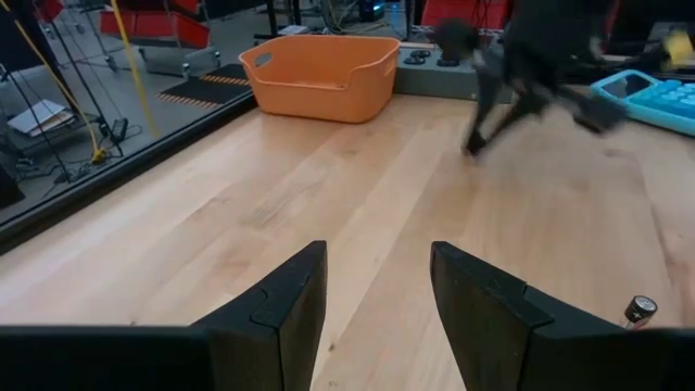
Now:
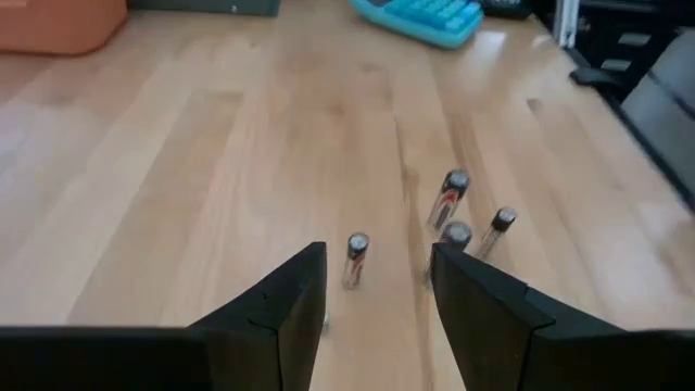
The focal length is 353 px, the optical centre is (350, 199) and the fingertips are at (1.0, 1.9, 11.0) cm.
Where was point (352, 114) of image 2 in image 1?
[597, 193]
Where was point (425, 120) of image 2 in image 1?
[689, 209]
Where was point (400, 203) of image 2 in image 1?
[666, 287]
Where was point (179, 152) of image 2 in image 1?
[435, 202]
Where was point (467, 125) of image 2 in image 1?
out of view
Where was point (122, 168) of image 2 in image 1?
[391, 207]
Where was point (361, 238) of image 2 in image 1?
[647, 301]
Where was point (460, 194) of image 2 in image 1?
out of view
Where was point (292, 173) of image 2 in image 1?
[538, 236]
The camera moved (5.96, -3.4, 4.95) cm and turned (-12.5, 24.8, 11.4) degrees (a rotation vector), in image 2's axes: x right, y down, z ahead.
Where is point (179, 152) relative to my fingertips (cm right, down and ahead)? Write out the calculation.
In image 1: (435, 202)
Lens distortion: small
With the camera's turn undone = (435, 202) rotated by (12.5, -24.8, -11.4) degrees = (271, 122)
Shift in x = 271 - 179 = 92 px
Pixels from centre = 271 - 350 = -79 px
Depth = (focal length × move right - pixels from centre × move ahead) / shift = (353 × 5.96 - (-79) × 4.95) / 92 = (2103.88 - (-391.05)) / 92 = 2494.93 / 92 = 27.1 cm
Right of the camera = (x - centre x) × depth / focal length = (179 - 350) × 27.1 / 353 = -13.1 cm
Down from the camera = (y - centre y) × depth / focal length = (152 - 199) × 27.1 / 353 = -3.6 cm
From the fingertips = (right, down, depth) - fingertips = (-13.1, -3.6, 27.1) - (1.0, 1.9, 11.0) = (-14.1, -5.5, 16.1) cm
Between the fingers? no
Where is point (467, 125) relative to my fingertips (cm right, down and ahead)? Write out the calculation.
In image 1: out of view, so can't triangulate
Depth ≈ 32.5 cm
Right of the camera = (x - centre x) × depth / focal length = (467 - 350) × 32.5 / 353 = 10.8 cm
Down from the camera = (y - centre y) × depth / focal length = (125 - 199) × 32.5 / 353 = -6.8 cm
From the fingertips = (right, down, depth) - fingertips = (10.8, -6.8, 32.5) - (1.0, 1.9, 11.0) = (9.8, -8.7, 21.5) cm
Between the fingers? no
